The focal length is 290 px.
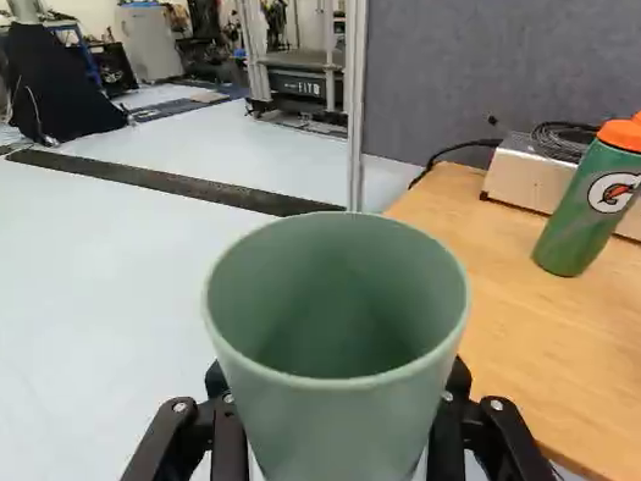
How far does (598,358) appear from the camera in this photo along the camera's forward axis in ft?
0.967

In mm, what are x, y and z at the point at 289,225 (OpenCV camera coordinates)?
(-11, -5, 110)

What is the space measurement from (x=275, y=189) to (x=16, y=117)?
2910 millimetres

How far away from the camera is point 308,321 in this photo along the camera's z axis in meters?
0.127

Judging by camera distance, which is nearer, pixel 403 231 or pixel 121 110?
pixel 403 231

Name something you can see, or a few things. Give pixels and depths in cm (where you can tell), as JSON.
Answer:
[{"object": "tabletop", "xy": [519, 369], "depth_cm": 29.2}, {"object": "green cup", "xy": [337, 435]}]

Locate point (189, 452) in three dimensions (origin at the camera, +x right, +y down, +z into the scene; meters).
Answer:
(-0.051, 0.082, 0.108)

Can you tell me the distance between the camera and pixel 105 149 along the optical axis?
9.596 ft

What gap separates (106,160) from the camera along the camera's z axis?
2.698 m

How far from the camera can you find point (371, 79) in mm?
838

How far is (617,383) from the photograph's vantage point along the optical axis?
0.270 meters

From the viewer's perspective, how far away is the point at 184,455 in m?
0.108

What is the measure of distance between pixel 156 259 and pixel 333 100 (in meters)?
2.295

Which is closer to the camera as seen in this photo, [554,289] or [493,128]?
[554,289]

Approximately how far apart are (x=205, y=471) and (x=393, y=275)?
0.975 meters

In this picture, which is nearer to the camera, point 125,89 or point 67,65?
point 67,65

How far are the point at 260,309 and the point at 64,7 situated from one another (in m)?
6.150

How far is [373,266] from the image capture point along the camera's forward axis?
0.375ft
